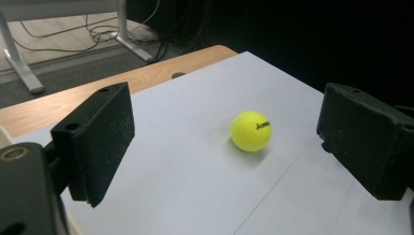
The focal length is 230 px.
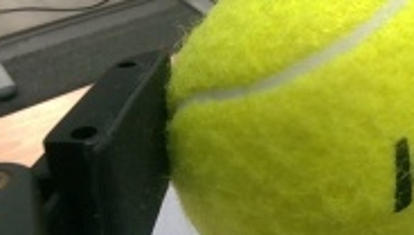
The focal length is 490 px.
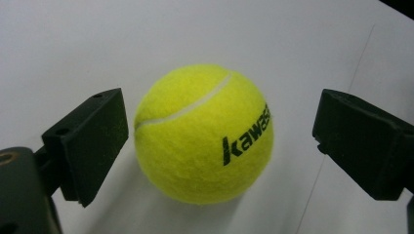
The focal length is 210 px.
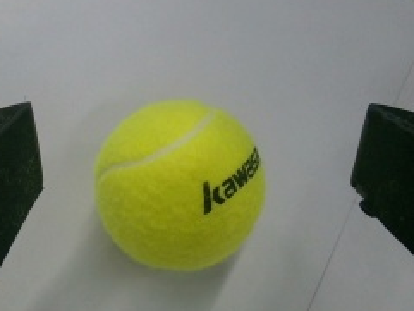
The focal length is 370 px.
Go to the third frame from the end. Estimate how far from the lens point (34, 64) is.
170.9 cm.

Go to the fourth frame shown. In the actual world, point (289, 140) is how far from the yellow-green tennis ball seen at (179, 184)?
12.4 cm.

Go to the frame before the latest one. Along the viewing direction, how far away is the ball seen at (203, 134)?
7.4 cm.

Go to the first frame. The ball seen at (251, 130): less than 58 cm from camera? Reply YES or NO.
YES.

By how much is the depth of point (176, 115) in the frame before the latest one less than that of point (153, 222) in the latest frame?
4.2 cm.

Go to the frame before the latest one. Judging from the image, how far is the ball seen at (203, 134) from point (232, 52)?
12.7 cm.

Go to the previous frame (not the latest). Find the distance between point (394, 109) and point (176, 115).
22.3 cm.

